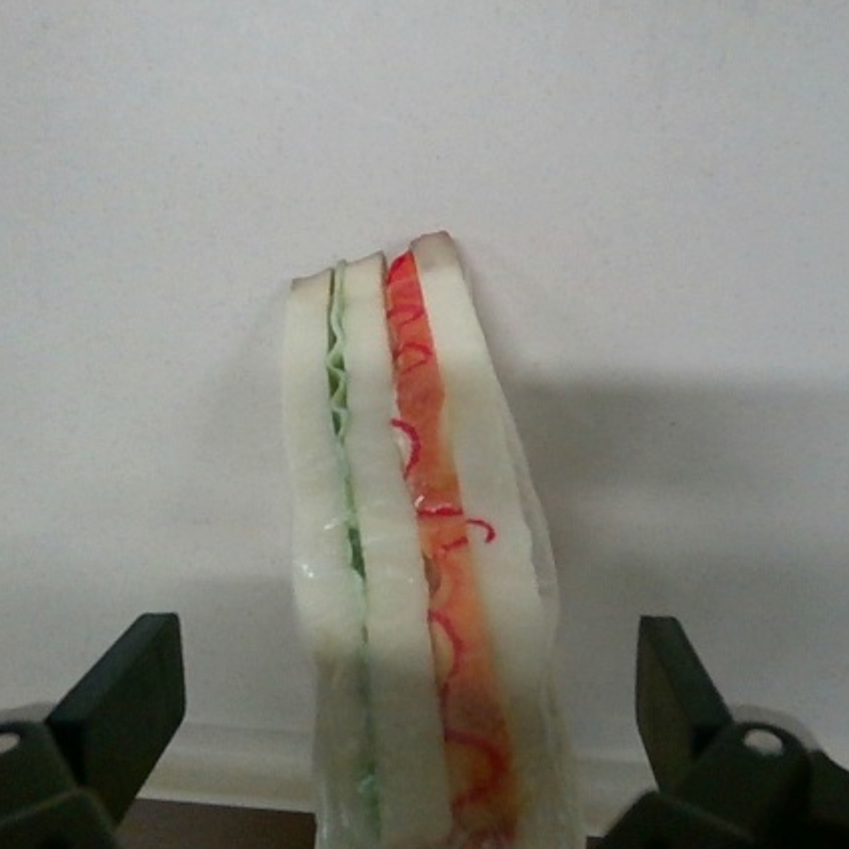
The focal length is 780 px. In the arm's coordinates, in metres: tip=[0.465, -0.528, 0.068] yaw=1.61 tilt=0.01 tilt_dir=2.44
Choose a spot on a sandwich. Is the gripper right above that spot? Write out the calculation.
Sandwich: at (409, 549)
Spot straight below the gripper: (416, 627)
Offset right in the picture ~ 0.000 m
Offset up in the picture ~ 0.020 m
Picture right, in the arm's axes = (cos(yaw), sin(yaw)) = (cos(1.61), sin(1.61)) = (-0.039, 0.999)
Picture up, in the arm's axes = (-sin(yaw), cos(yaw)) = (-0.999, -0.039)
Move = offset right * picture right + offset up * picture up = 0.000 * (-0.039, 0.999) + 0.020 * (-0.999, -0.039) = (-0.020, -0.001) m
New position = tip + move = (0.465, -0.528) + (-0.020, -0.001) = (0.445, -0.529) m
Distance to move = sqrt((-0.020)**2 + (-0.001)**2) = 0.02002 m
Lined up (within 0.02 m)? 0.02002 >= 0.02, so no
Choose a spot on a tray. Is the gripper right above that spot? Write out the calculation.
Tray: at (789, 189)
Spot straight below the gripper: (416, 627)
Offset right in the picture ~ 0.099 m
Offset up in the picture ~ 0.093 m
Picture right, in the arm's axes = (cos(yaw), sin(yaw)) = (cos(1.61), sin(1.61)) = (-0.039, 0.999)
Picture up, in the arm's axes = (-sin(yaw), cos(yaw)) = (-0.999, -0.039)
Move = offset right * picture right + offset up * picture up = 0.099 * (-0.039, 0.999) + 0.093 * (-0.999, -0.039) = (-0.097, 0.095) m
New position = tip + move = (0.465, -0.528) + (-0.097, 0.095) = (0.368, -0.433) m
Distance to move = sqrt((-0.097)**2 + 0.095**2) = 0.136 m
Lined up (within 0.02 m)? 0.136 >= 0.02, so no
